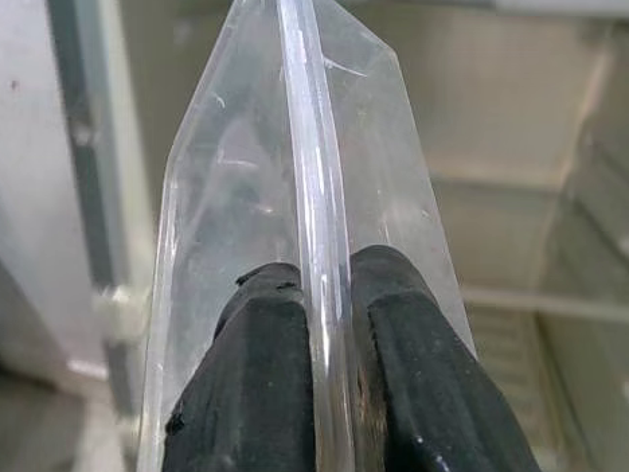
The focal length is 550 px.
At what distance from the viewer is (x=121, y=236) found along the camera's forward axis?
1.193 feet

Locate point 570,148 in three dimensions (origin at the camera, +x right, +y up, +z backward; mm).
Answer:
(289, 98, -642)

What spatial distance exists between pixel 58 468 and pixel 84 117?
87.6 centimetres

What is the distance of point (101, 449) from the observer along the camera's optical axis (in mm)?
1011

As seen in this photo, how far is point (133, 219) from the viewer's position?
1.210ft

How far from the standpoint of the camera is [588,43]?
59.4cm

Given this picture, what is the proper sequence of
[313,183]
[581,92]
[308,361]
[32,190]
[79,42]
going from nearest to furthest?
[308,361], [313,183], [79,42], [581,92], [32,190]

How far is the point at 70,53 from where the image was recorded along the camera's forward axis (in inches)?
12.11

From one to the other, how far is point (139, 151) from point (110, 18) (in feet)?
0.278

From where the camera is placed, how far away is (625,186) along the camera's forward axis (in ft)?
1.766

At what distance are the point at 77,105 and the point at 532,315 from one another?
22.88 inches

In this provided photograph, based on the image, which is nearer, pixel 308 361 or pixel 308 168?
pixel 308 361

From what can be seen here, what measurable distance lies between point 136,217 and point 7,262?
0.786m

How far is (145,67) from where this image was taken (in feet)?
1.156

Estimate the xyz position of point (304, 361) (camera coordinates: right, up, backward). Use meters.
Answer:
(-0.001, -0.014, -0.063)

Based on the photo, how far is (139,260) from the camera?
1.252ft

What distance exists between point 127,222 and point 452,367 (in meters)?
0.335

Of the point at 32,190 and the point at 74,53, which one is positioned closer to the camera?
the point at 74,53

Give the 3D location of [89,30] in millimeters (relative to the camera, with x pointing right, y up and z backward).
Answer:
(-127, 116, -304)

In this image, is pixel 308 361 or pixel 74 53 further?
pixel 74 53

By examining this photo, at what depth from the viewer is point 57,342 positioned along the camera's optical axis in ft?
3.526

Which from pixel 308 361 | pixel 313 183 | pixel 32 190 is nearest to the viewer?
pixel 308 361

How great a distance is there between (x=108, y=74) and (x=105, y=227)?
3.86 inches
